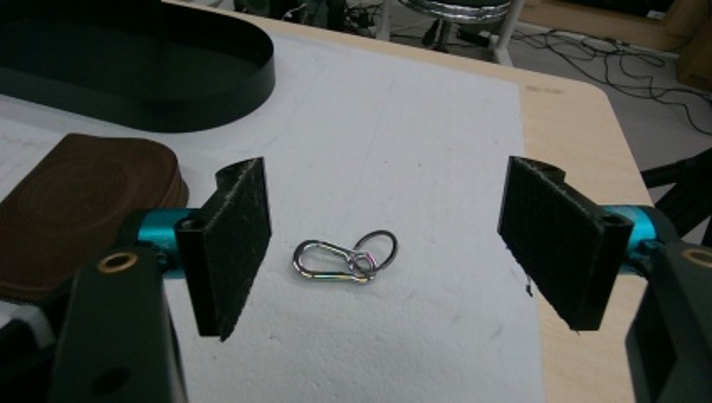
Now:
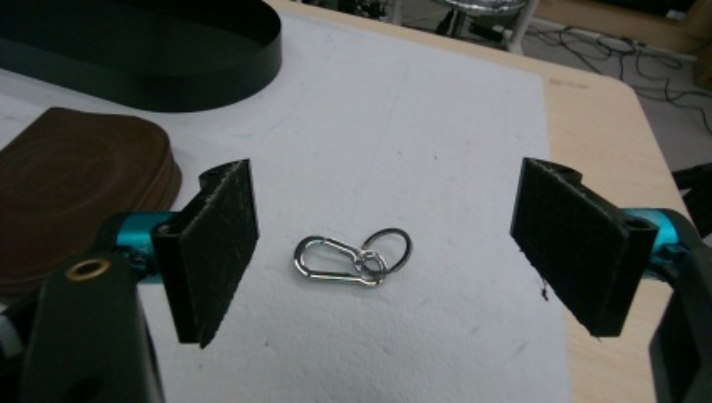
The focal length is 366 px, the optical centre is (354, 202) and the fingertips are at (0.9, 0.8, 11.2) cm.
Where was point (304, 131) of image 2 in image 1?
[298, 145]
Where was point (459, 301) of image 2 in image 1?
[442, 293]
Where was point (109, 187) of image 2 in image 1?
[126, 203]
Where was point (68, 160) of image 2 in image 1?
[87, 181]
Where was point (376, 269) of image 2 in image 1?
[367, 267]
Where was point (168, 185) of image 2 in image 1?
[178, 199]
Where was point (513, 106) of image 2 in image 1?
[491, 114]
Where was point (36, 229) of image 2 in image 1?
[64, 243]
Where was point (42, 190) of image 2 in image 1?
[67, 209]
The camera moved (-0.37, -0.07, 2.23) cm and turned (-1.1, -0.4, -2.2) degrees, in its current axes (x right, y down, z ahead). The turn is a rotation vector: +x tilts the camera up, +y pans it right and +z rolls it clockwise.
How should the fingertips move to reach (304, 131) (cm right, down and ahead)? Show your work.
In image 1: (298, 145)
Lens distortion: small
Corrected for the turn = (298, 145) rotated by (1.1, 0.4, 2.2) degrees = (303, 136)
Parallax in y = 136 - 131 = 5 px, too small to triangulate
Estimated depth ≈ 25.9 cm
Right of the camera = (x - centre x) * depth / focal length = (304 - 354) * 25.9 / 366 = -3.5 cm
Down from the camera = (y - centre y) * depth / focal length = (131 - 202) * 25.9 / 366 = -5.0 cm
Offset = (right, down, depth) - fingertips = (-3.5, -5.0, 25.9) - (0.9, 0.8, 11.2) = (-4.4, -5.8, 14.7) cm
Between the fingers? no
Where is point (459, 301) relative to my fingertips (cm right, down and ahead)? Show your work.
In image 1: (442, 293)
Lens distortion: small
Corrected for the turn = (442, 293) rotated by (1.1, 0.4, 2.2) degrees = (441, 289)
Parallax in x = 441 - 459 = -18 px
Pixels from centre = 441 - 354 = 87 px
Depth = (focal length * move right - pixels from centre * move ahead) / parallax = (366 * (-0.37) - 87 * 2.23) / (-18) = (-135.42 - 194.01) / (-18) = -329.43 / (-18) = 18.3 cm
Right of the camera = (x - centre x) * depth / focal length = (459 - 354) * 18.3 / 366 = 5.2 cm
Down from the camera = (y - centre y) * depth / focal length = (301 - 202) * 18.3 / 366 = 5.0 cm
Offset = (right, down, depth) - fingertips = (5.2, 5.0, 18.3) - (0.9, 0.8, 11.2) = (4.3, 4.2, 7.1) cm
Between the fingers? no
